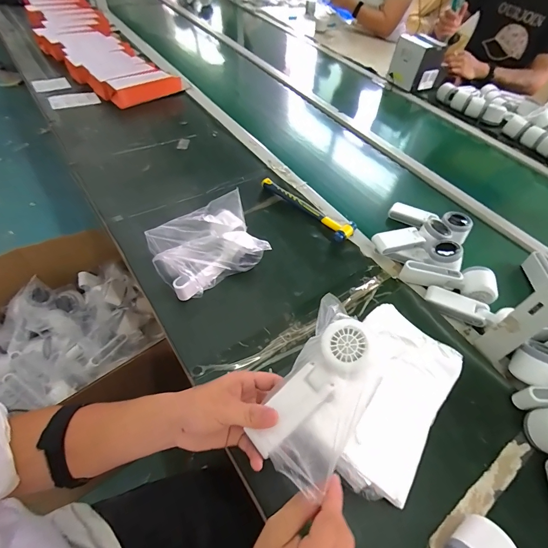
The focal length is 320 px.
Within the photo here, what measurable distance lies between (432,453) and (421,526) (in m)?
0.087

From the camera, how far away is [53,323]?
2.435ft

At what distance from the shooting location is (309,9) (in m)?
1.660

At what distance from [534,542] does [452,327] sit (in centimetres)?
28.5

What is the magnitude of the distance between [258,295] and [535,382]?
446 millimetres

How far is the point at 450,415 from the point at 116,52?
1.363 meters

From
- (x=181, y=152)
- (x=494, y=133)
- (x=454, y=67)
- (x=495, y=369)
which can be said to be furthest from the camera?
(x=454, y=67)

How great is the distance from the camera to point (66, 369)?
28.23 inches

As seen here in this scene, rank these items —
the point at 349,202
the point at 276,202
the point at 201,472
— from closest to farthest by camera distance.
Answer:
1. the point at 201,472
2. the point at 276,202
3. the point at 349,202

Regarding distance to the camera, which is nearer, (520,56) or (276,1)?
(520,56)

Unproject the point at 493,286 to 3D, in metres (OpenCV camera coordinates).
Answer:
(0.393, 0.022, 0.558)

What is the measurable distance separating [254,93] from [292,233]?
1.242 meters

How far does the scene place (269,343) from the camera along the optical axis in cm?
51.6

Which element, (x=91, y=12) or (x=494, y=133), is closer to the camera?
(x=494, y=133)

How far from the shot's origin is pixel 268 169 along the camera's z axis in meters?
0.806

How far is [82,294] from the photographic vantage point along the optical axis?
0.887 metres

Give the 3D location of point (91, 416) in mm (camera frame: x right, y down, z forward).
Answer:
(-203, 159, 363)

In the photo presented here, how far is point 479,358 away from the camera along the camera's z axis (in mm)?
505

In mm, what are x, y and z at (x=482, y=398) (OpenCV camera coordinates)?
(314, 187, 469)

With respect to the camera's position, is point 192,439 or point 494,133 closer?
point 192,439

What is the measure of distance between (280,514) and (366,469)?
0.132 m

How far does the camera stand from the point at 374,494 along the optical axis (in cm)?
36.8

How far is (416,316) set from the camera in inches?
21.90
